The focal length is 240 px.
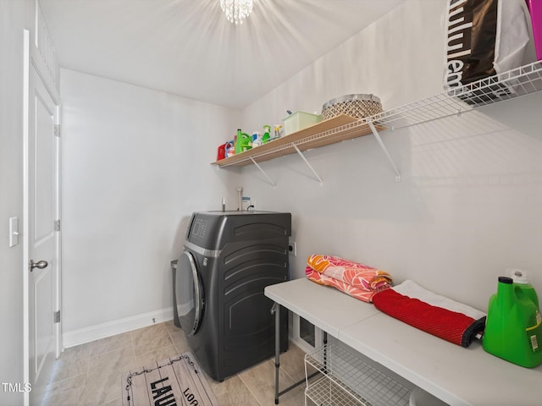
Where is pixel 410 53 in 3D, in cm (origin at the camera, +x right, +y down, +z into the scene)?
(81, -86, 140)

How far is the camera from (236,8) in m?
1.31

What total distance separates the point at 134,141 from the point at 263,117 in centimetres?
139

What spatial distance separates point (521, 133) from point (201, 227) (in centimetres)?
188

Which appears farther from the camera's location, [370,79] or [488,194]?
[370,79]

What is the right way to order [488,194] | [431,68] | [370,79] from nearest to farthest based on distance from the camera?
[488,194] < [431,68] < [370,79]

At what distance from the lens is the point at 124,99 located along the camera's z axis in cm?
248

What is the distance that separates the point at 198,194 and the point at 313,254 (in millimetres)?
1607

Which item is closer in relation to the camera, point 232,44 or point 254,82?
point 232,44

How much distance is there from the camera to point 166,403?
1570mm

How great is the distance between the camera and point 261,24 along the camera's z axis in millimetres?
1656

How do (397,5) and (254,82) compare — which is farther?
(254,82)

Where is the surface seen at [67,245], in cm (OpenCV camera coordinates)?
(-186, 39, 221)

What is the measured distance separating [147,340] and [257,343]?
1167mm

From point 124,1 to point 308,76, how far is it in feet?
4.53

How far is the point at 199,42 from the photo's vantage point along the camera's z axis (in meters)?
1.84

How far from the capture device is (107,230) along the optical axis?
240 centimetres

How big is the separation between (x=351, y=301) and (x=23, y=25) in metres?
2.21

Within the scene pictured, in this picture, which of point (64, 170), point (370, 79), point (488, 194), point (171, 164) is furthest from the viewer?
point (171, 164)

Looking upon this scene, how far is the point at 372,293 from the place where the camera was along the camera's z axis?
4.34 ft

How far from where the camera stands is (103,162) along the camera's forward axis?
2383mm

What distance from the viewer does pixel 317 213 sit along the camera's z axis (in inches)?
79.3

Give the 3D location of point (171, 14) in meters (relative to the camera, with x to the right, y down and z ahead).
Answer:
(-0.64, -1.21, 1.56)
